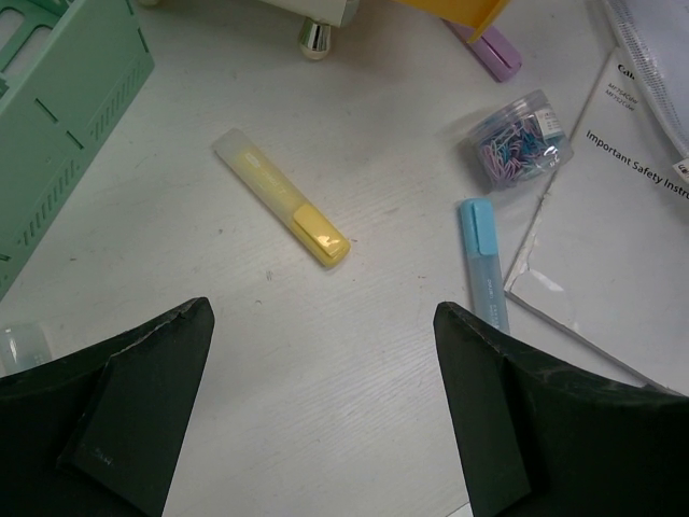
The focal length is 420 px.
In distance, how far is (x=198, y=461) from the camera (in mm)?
265

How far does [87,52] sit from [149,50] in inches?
3.28

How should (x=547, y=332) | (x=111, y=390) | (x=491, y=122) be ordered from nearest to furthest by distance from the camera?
1. (x=111, y=390)
2. (x=491, y=122)
3. (x=547, y=332)

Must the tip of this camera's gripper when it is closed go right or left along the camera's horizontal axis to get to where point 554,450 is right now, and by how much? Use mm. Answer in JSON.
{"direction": "right", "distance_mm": 41}

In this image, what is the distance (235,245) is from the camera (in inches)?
11.45

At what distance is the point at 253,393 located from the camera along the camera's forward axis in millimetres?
277

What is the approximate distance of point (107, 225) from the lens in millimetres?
278

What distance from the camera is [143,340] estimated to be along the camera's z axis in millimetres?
102

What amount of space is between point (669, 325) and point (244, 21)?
0.41 meters

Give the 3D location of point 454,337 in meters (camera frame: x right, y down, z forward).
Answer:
(0.035, 0.022, 0.124)

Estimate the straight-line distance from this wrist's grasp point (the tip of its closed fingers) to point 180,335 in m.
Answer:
0.05

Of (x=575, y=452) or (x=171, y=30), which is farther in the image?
(x=171, y=30)

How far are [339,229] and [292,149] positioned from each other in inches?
2.72

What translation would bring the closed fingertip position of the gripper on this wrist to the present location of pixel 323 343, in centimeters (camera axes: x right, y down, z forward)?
(-0.4, 3.8, 14.2)

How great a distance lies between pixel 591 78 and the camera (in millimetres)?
372

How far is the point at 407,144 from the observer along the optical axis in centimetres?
32.7

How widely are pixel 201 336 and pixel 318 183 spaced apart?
0.19 m

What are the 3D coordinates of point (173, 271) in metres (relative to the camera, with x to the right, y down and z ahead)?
(-0.108, 0.006, 0.281)

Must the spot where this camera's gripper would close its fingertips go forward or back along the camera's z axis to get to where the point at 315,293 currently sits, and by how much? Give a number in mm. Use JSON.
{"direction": "forward", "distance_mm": 146}

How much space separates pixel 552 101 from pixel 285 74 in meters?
0.23

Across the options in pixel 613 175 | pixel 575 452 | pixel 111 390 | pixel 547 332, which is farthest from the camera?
pixel 613 175

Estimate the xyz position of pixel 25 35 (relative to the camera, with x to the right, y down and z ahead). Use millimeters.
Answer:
(-212, -155, 285)

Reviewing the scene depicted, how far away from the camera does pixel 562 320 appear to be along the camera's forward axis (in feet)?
1.05

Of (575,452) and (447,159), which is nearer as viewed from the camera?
(575,452)

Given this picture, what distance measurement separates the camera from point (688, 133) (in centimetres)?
34.4

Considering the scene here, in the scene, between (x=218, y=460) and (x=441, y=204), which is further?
(x=441, y=204)

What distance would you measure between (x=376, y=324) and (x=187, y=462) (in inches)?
5.94
